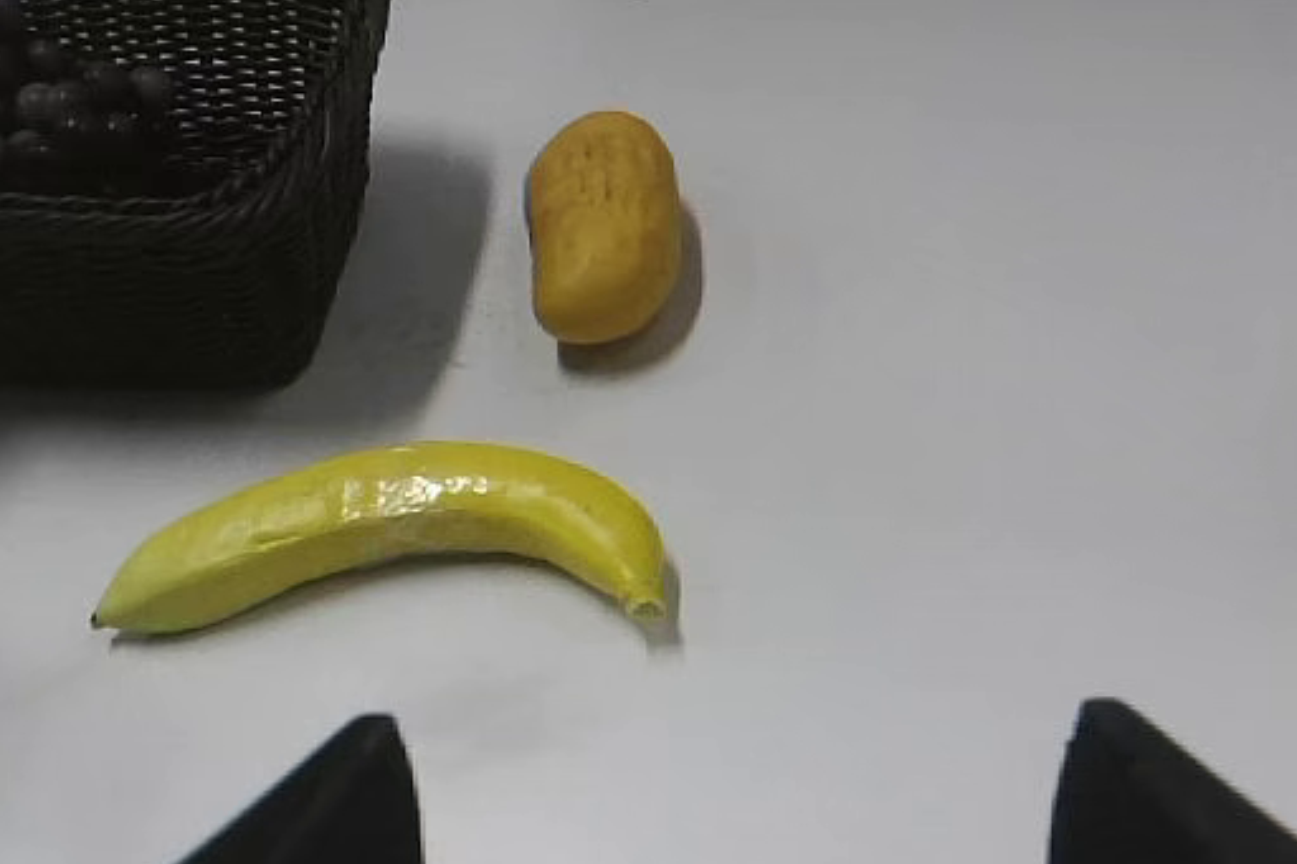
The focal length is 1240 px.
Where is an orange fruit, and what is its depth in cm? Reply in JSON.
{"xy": [606, 224], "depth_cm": 48.5}
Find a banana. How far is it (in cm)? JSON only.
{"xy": [386, 533], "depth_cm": 41.9}
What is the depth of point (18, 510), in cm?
47.2
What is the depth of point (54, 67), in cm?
51.5
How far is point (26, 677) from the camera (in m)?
0.42
